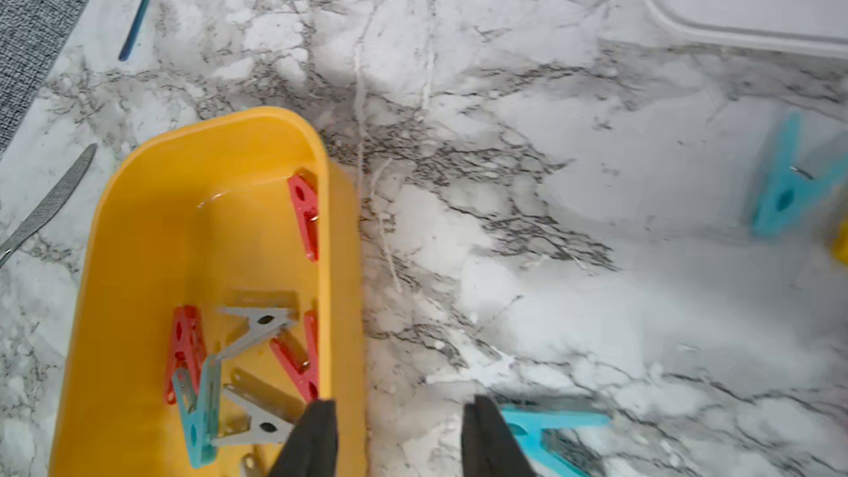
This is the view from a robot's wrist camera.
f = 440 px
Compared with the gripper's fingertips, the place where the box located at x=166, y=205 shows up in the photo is higher.
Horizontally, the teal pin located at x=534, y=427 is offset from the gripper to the right.
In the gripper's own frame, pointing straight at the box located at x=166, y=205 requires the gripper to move down.
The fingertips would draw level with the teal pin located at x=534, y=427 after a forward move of 0.071 meters.
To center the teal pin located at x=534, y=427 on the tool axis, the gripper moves 0.062 meters right and 0.098 meters down.
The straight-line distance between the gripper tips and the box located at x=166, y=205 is 0.260 meters.
